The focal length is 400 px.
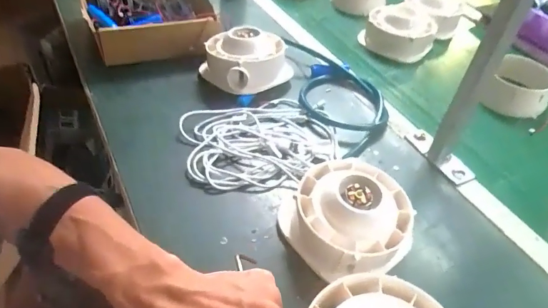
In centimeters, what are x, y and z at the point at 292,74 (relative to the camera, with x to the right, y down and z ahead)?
(3.3, -14.0, 70.5)

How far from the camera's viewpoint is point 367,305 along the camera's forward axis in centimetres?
32.4

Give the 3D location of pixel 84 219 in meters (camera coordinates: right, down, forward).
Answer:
(-0.151, 0.052, 0.319)

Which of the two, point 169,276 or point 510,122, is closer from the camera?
point 169,276

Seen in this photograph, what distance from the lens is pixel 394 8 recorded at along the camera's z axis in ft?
2.788

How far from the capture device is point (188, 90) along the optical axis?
65.6 cm

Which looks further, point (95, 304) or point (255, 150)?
point (95, 304)

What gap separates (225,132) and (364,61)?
1.171ft

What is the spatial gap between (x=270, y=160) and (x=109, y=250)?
285 millimetres

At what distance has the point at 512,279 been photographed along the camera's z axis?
0.448m

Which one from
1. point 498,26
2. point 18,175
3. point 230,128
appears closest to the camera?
point 18,175

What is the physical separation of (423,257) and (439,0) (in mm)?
641

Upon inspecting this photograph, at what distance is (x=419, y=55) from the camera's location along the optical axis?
816 mm

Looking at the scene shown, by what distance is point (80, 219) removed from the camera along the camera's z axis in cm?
31.8

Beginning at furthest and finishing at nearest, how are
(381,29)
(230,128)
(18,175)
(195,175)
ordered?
(381,29) → (230,128) → (195,175) → (18,175)

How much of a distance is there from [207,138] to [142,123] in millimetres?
116

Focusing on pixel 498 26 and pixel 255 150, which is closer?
pixel 498 26

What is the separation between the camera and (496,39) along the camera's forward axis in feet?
1.452

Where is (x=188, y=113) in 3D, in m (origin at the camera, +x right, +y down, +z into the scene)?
(-0.126, -0.060, 0.593)

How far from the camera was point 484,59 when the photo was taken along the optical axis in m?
0.462

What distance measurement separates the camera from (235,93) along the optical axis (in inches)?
25.42

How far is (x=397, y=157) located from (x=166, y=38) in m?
0.450
